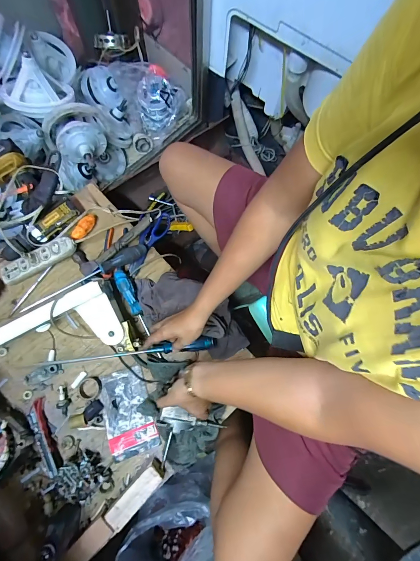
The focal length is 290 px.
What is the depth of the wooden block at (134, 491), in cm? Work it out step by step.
Endpoints: (162, 466), (109, 526)
Physical size: about 15.8 cm
Size in the image = sqrt((162 - 109)^2 + (526 - 466)^2) = 80 px
Distance from the camera = focal length * physical size / size in the image = 290 * 15.8 / 80 = 57.3 cm
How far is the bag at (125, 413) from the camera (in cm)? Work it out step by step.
Endpoints: (115, 372), (138, 455)
Physical size: about 18.5 cm
Size in the image = sqrt((138 - 115)^2 + (455 - 372)^2) = 86 px
Distance from the camera = focal length * physical size / size in the image = 290 * 18.5 / 86 = 62.4 cm
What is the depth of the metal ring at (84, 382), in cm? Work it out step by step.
Endpoints: (90, 376), (90, 399)
Physical size: about 5.1 cm
Size in the image = 399 - 376 = 23 px
Distance from the camera = focal length * physical size / size in the image = 290 * 5.1 / 23 = 64.3 cm
